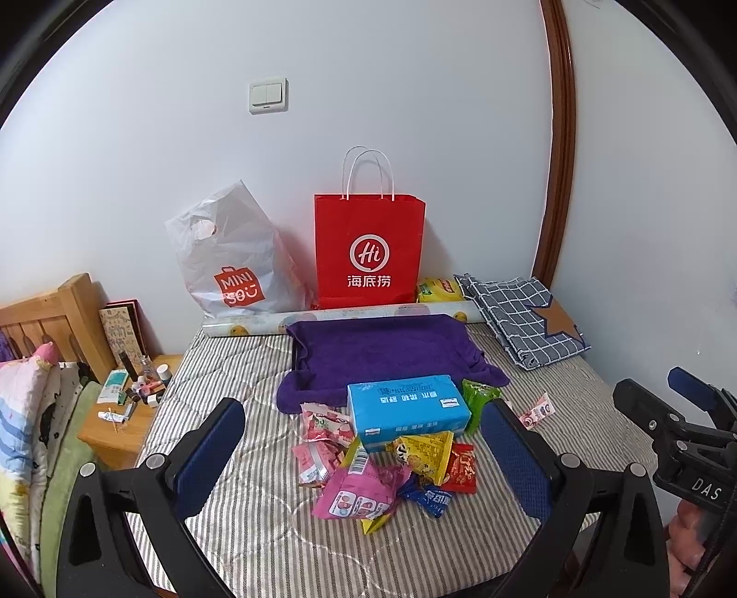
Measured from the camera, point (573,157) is 21.6 inches away.
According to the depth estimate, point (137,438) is 18.9 inches from the camera.
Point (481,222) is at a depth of 27.8 inches.
